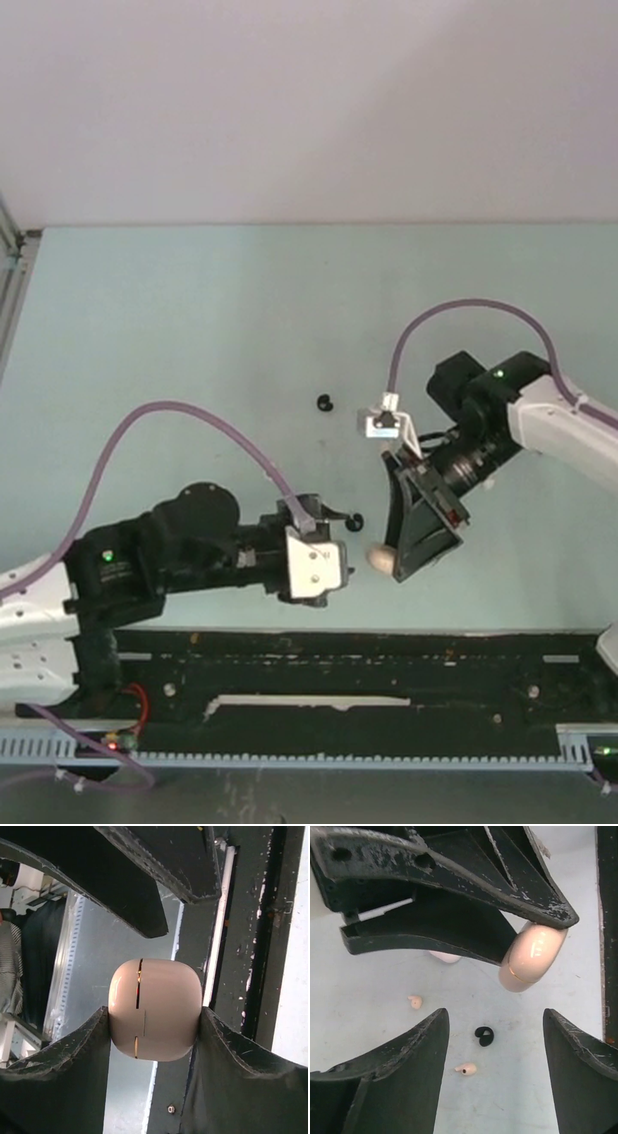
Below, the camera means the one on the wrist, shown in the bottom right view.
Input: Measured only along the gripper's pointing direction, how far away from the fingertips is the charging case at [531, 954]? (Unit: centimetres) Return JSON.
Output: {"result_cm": 1.7}
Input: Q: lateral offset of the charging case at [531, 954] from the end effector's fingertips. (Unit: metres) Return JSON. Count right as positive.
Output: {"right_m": 0.020}
